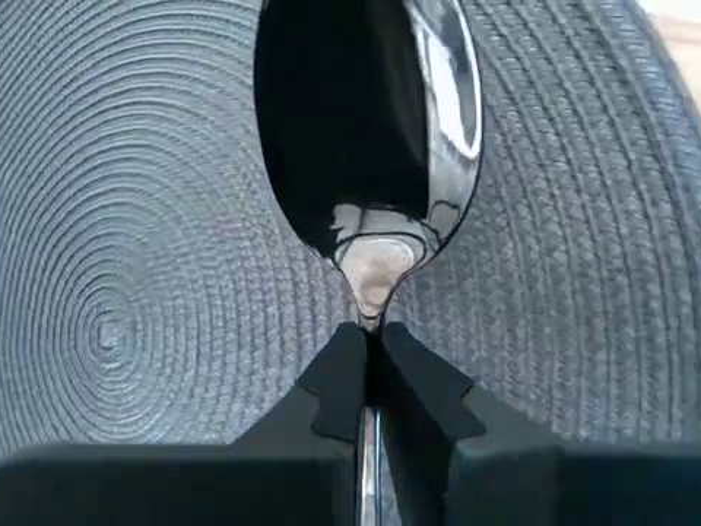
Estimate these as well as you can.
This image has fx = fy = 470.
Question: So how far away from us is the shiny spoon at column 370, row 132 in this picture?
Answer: 4 inches

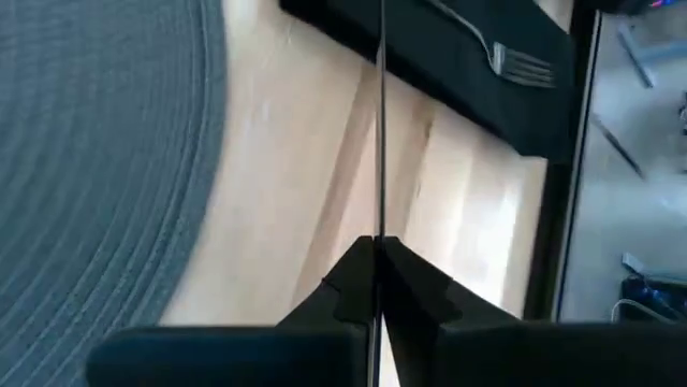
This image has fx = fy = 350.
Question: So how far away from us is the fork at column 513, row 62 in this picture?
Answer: 10 inches

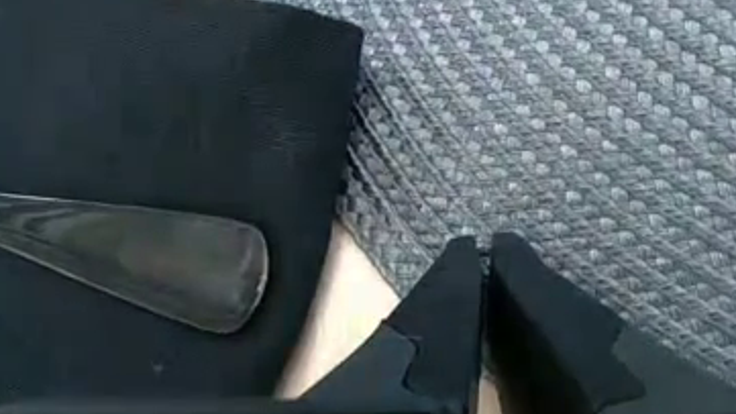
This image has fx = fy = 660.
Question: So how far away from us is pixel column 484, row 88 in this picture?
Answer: 5 inches

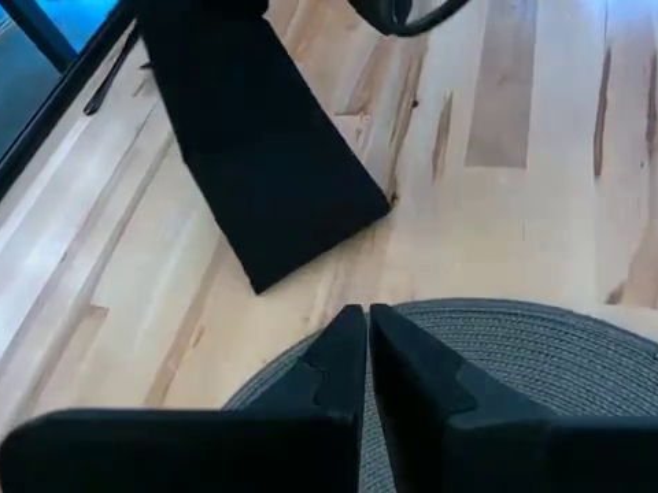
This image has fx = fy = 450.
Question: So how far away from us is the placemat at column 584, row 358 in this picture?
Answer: 10 inches

